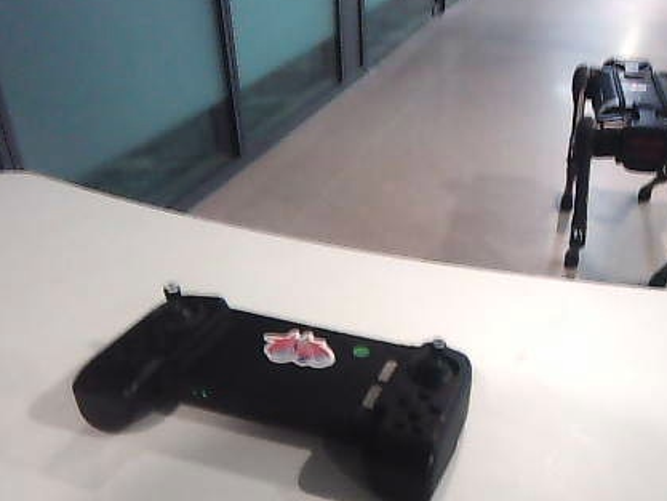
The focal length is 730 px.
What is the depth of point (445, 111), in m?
3.025
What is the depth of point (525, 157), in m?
2.641
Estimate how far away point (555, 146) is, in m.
2.743
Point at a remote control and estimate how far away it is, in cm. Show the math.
Location: (386, 397)
Endpoints: (112, 344), (459, 433)
Size in the image = √((459 − 112)² + (433 − 344)²) = 358 px
Physical size ≈ 20.7 cm
Depth = focal length × physical size / size in the image = 730 × 20.7 / 358 = 42.2 cm
